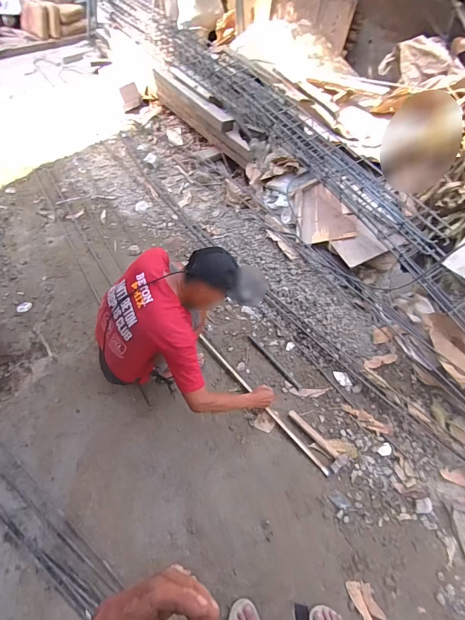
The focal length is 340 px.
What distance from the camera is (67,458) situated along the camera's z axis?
1.467 meters

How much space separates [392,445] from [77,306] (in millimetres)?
1839

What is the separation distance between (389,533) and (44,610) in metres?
1.257

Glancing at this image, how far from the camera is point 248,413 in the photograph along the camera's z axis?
157.8cm

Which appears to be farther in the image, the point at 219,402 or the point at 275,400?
the point at 275,400

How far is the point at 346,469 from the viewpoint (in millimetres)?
1394

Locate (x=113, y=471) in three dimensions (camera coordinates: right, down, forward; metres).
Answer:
(-0.502, 0.684, 1.416)

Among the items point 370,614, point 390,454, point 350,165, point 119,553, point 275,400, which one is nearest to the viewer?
point 370,614

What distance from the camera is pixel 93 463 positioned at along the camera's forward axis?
144.3cm

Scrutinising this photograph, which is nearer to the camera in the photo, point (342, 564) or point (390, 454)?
point (342, 564)

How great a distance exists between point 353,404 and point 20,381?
5.498 feet

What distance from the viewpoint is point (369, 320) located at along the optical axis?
1.697 meters

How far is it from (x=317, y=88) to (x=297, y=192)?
90.9 cm

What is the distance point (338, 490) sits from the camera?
135.6 centimetres

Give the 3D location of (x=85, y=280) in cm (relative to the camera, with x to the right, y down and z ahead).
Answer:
(-93.0, -19.0, 212.2)

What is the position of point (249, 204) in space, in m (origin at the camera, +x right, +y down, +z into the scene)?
(0.115, -0.713, 2.262)

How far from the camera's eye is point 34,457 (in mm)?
1488

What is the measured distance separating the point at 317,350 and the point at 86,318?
132.3 centimetres

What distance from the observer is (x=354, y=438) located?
57.59 inches

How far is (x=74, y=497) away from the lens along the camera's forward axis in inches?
54.11

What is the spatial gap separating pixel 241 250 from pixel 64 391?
4.120ft

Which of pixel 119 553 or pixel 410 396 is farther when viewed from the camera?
pixel 410 396

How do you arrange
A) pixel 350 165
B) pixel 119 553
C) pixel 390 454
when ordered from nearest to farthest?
pixel 119 553 < pixel 390 454 < pixel 350 165
